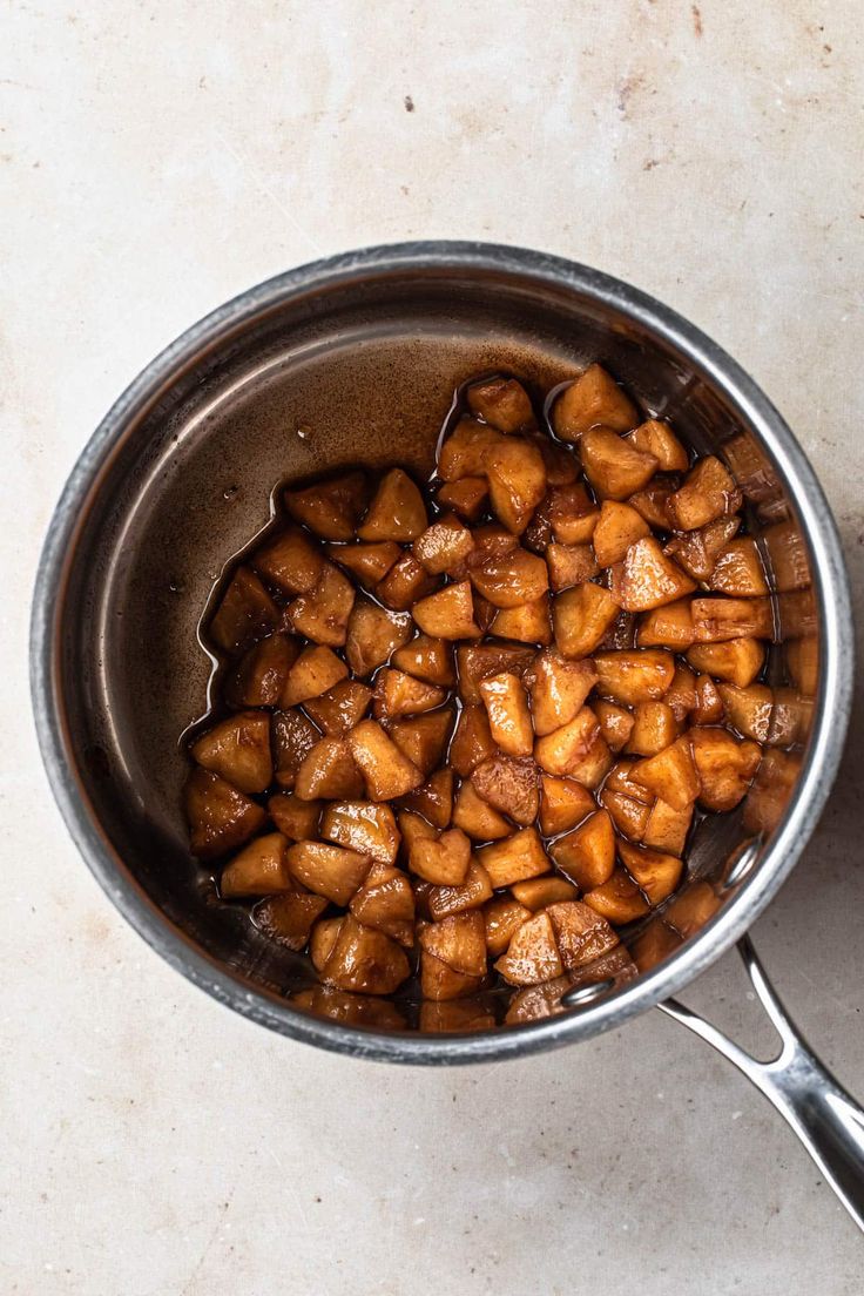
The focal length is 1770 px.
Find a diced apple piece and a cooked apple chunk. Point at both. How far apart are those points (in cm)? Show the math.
Diced apple piece: pixel (515, 481), depth ≈ 39.5 cm
Cooked apple chunk: pixel (558, 689), depth ≈ 39.8 cm
Difference across the image ≈ 4.8 cm
Depth difference = 39.8 − 39.5 = 0.3 cm
Distance = √(difference across the image² + depth difference²) = √(4.8² + 0.3²) = 4.8 cm
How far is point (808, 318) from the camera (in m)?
0.43
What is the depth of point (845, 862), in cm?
42.4
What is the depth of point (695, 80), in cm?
42.9
